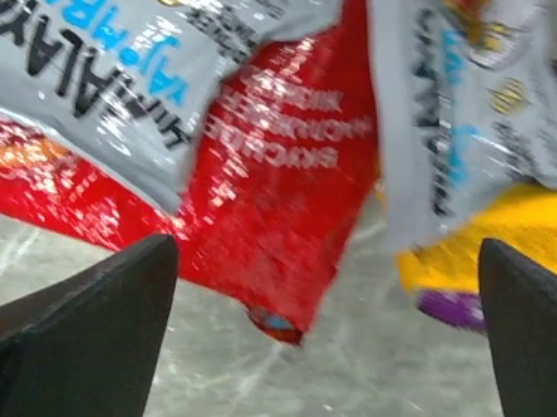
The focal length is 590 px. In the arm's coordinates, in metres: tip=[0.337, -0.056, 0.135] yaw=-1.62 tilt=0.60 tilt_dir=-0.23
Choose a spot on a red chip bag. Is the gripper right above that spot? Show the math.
Red chip bag: at (279, 191)
Going straight down, the gripper lands at: (336, 186)
Error right in the picture ≈ -0.020 m
Error up in the picture ≈ 0.001 m
Picture right, in the arm's axes = (cos(yaw), sin(yaw)) = (cos(-1.62), sin(-1.62)) = (-0.049, -0.999)
Picture up, in the arm's axes = (-sin(yaw), cos(yaw)) = (0.999, -0.049)
Move = error right × picture right + error up × picture up = -0.020 × (-0.049, -0.999) + 0.001 × (0.999, -0.049) = (0.002, 0.020) m
Goal = tip + move = (0.337, -0.056) + (0.002, 0.020) = (0.339, -0.036) m
Length of the move = √(0.002² + 0.020²) = 0.02010 m
Lined up (within 0.02 m)? 0.02010 ≥ 0.02, so no
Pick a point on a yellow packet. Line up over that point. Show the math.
Yellow packet: at (530, 242)
Going straight down, the gripper lands at: (336, 186)
Error right in the picture ≈ 0.069 m
Error up in the picture ≈ -0.021 m
Picture right, in the arm's axes = (cos(yaw), sin(yaw)) = (cos(-1.62), sin(-1.62)) = (-0.049, -0.999)
Picture up, in the arm's axes = (-sin(yaw), cos(yaw)) = (0.999, -0.049)
Move = error right × picture right + error up × picture up = 0.069 × (-0.049, -0.999) + (-0.021) × (0.999, -0.049) = (-0.024, -0.068) m
Goal = tip + move = (0.337, -0.056) + (-0.024, -0.068) = (0.313, -0.124) m
Length of the move = √((-0.024)² + (-0.068)²) = 0.072 m
Already lined up (within 0.02 m)? 0.072 ≥ 0.02, so no
